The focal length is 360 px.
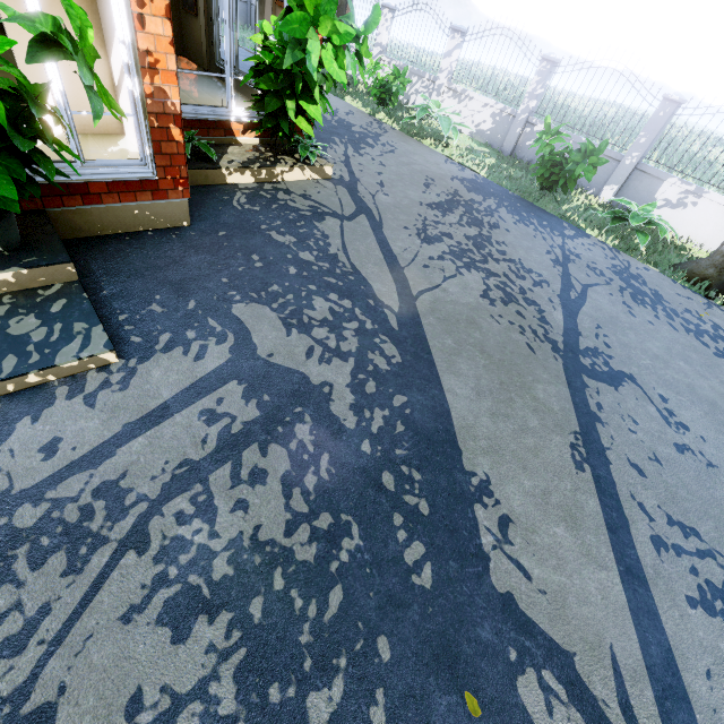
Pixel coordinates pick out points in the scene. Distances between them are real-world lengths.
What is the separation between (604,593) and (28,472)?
12.8 feet

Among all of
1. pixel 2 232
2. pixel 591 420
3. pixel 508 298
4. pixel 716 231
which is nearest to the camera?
pixel 2 232

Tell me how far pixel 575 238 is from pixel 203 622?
29.0 ft

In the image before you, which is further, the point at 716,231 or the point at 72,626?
the point at 716,231

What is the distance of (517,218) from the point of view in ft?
25.3

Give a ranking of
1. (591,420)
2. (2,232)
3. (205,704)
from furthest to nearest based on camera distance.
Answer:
(591,420)
(2,232)
(205,704)

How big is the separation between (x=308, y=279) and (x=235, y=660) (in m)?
3.57

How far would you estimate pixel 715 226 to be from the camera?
27.6ft

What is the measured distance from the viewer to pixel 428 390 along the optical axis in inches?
139

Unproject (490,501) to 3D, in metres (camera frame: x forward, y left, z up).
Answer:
(2.85, -1.01, -1.10)

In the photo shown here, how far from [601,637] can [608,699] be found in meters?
0.32

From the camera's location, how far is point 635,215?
300 inches

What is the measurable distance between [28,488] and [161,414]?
2.70ft

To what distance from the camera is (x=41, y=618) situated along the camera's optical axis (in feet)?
5.96

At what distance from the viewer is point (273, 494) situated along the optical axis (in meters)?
2.50

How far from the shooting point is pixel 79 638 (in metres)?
1.80

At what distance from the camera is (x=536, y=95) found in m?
10.1

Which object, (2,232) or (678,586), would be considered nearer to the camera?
(678,586)

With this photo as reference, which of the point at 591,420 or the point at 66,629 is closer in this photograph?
the point at 66,629

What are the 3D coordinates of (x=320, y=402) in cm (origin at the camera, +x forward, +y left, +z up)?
(315, 36, -35)

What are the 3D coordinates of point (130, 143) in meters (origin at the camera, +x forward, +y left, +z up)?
(5.13, 3.28, 3.10)

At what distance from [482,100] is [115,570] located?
46.3 ft

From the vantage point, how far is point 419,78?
1263 cm
